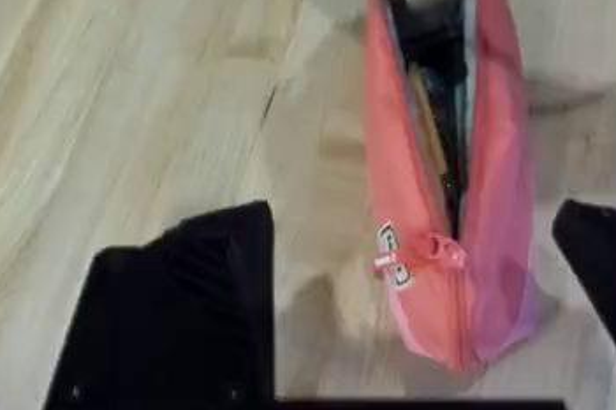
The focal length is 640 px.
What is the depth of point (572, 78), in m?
0.42
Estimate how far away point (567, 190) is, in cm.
39.8
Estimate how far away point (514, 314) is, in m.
0.35
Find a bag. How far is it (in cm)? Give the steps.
Position in the image: (484, 152)
Edges: (366, 174), (528, 164)
Size in pixels = √((528 − 366)² + (174 − 164)²) = 162 px
True size ≈ 8.6 cm
Distance = focal length × true size ÷ size in pixels = 640 × 8.6 ÷ 162 = 34.0 cm
